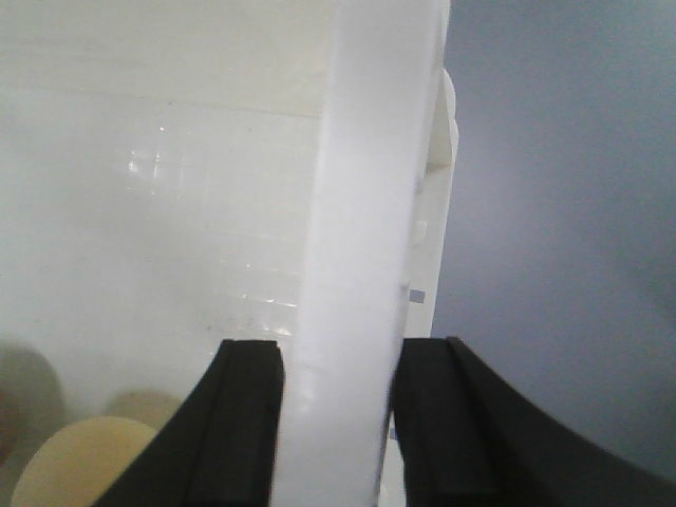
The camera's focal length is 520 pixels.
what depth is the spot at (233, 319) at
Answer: Its depth is about 0.32 m.
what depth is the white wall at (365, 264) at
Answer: Its depth is about 0.08 m.
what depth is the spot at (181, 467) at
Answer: Its depth is about 0.07 m.
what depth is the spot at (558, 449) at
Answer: Its depth is about 0.07 m.
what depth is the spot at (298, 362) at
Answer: Its depth is about 0.08 m.
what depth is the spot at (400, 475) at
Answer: Its depth is about 0.25 m.
